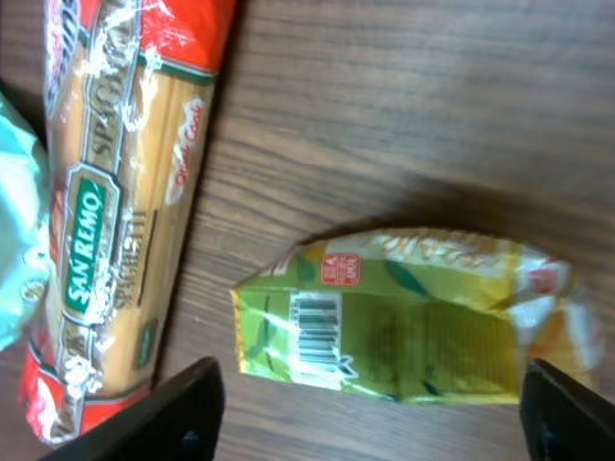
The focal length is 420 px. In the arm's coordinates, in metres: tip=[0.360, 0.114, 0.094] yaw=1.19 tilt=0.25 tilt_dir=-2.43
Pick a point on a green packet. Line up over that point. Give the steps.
Green packet: pixel (406, 315)
Spot straight below the gripper: (410, 268)
Error right in the image: about 0.001 m
Error up in the image: about -0.015 m
Image right, in the arm's axes = (cos(yaw), sin(yaw)) = (cos(1.19), sin(1.19)) = (0.372, 0.928)
Image up, in the arm's axes = (-sin(yaw), cos(yaw)) = (-0.928, 0.372)
Move = error right * image right + error up * image up = 0.001 * (0.372, 0.928) + (-0.015) * (-0.928, 0.372) = (0.014, -0.005) m
Goal = tip + move = (0.360, 0.114) + (0.014, -0.005) = (0.374, 0.109) m
Distance to move = sqrt(0.014^2 + (-0.005)^2) = 0.015 m
Lined up already (within 0.02 m)? 0.015 < 0.02, so yes
